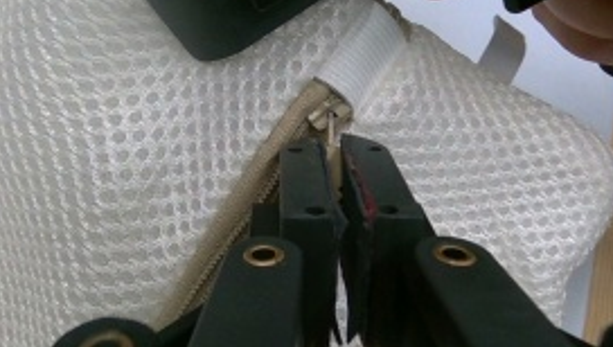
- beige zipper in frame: 1.
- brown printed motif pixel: Not visible.
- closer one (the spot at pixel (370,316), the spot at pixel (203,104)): The spot at pixel (370,316).
